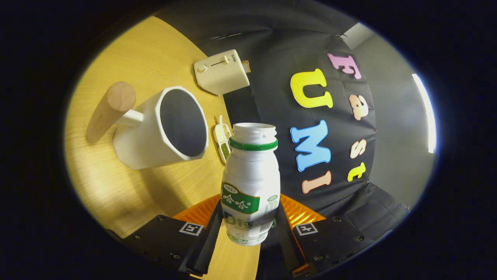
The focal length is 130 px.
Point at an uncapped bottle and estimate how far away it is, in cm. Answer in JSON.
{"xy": [250, 182], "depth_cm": 9.2}
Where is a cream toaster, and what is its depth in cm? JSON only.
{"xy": [221, 72], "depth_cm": 36.4}
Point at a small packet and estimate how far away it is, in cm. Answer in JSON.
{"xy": [222, 140], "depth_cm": 50.2}
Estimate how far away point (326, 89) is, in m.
0.733
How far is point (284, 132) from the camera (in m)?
0.818
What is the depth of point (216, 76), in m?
0.376
